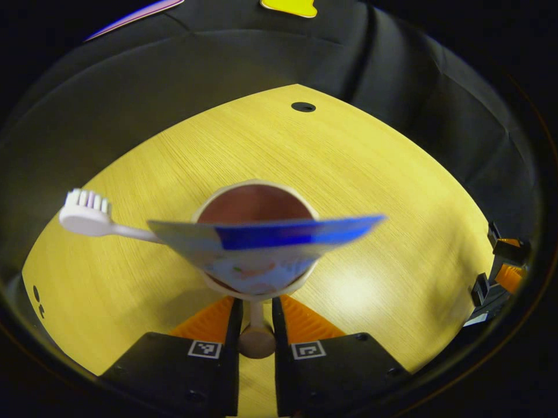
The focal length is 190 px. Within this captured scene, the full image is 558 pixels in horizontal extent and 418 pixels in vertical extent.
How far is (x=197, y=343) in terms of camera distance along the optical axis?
5.8 cm

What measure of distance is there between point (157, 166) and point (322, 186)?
26.7cm

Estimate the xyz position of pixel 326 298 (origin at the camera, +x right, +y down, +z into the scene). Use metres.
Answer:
(0.056, 0.110, 0.179)

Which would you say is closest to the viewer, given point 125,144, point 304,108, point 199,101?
point 125,144

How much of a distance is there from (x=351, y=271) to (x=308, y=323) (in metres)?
0.126

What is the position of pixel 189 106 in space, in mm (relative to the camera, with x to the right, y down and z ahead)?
(-179, -249, 303)

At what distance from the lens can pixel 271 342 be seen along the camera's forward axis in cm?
7.6

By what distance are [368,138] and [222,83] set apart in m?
0.334

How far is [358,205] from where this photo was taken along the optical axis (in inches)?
9.51

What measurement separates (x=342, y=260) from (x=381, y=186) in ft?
0.503

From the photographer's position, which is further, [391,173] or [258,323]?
[391,173]

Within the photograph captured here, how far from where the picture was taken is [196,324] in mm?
80

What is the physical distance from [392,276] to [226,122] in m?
0.402

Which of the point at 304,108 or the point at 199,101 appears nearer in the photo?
the point at 199,101

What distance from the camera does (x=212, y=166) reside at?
26.0 cm

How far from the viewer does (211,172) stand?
0.255 meters

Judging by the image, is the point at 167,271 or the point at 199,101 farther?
the point at 199,101

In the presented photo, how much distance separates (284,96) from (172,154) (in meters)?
0.317

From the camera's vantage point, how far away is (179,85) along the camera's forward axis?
24.1 centimetres

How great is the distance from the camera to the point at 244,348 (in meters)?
0.072

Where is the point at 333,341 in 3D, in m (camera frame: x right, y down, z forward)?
(0.028, 0.070, 0.064)

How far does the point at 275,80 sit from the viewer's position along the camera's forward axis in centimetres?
38.7

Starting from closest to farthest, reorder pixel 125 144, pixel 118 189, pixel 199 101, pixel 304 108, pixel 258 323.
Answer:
pixel 258 323 < pixel 118 189 < pixel 125 144 < pixel 199 101 < pixel 304 108
